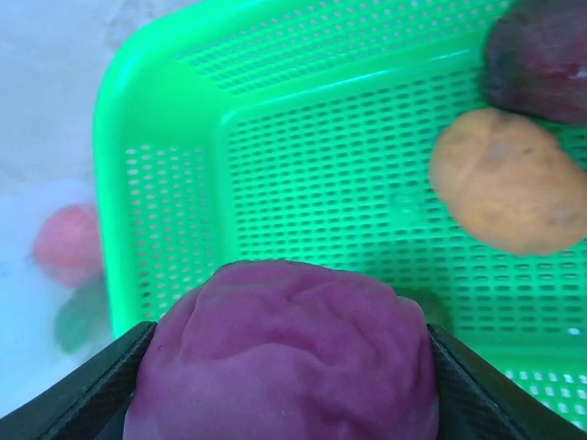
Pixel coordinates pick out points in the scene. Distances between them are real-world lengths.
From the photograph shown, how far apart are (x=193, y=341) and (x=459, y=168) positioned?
17.7 centimetres

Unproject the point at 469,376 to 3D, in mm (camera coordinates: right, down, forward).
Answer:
(32, 28, 74)

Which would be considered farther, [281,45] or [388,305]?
[281,45]

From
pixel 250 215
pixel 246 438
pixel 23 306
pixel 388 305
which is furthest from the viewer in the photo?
pixel 23 306

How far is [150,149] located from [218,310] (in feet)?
0.780

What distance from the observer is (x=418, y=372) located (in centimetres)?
8.1

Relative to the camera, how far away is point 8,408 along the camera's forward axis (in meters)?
0.497

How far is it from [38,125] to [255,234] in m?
0.310

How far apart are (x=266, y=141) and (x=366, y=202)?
95mm

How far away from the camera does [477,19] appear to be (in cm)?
22.8

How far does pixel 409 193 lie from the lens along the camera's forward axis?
273mm

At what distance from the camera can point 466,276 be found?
0.262 metres

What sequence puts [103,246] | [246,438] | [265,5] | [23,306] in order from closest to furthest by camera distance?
1. [246,438]
2. [265,5]
3. [103,246]
4. [23,306]

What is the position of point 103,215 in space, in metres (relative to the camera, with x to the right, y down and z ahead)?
(-0.130, -0.003, 0.270)

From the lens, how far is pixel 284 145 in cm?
31.1

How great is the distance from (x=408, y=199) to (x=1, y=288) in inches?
20.03

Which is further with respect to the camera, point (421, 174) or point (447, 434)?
point (421, 174)

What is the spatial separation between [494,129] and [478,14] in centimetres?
7.4

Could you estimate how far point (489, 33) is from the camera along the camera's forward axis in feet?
0.674

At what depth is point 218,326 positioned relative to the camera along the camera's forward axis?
79 millimetres

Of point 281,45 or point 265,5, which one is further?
point 281,45

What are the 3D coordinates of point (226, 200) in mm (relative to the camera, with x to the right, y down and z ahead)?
(-57, -17, 337)

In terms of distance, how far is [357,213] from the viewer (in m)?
0.290
